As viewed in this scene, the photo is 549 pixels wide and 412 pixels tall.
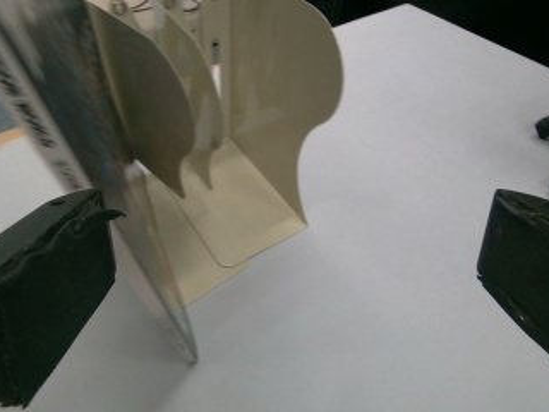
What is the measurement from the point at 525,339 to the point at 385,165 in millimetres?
197

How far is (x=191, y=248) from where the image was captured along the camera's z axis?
309 millimetres

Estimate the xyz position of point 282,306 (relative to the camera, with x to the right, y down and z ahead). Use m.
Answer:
(0.006, 0.077, 0.284)

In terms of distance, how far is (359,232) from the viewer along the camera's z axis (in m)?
0.334

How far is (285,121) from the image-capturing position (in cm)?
29.3

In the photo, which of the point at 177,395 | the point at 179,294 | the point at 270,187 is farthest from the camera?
the point at 270,187

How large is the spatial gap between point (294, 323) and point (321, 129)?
231 millimetres

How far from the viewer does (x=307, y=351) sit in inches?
10.42

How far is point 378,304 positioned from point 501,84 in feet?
1.339

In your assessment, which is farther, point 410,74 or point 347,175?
point 410,74

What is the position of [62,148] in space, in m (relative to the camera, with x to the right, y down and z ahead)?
(-0.054, -0.015, 0.094)

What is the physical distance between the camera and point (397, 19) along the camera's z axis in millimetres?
629

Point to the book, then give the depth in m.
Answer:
[38,110], 0.085 m

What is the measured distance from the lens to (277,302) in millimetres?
286

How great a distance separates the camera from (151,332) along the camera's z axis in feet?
0.869

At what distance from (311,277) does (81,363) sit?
17.5cm

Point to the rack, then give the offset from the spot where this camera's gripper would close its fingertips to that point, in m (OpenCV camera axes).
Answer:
(270, 129), offset (-0.013, -0.073, 0.205)

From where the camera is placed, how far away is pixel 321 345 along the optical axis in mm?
268

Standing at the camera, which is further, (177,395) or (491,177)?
(491,177)
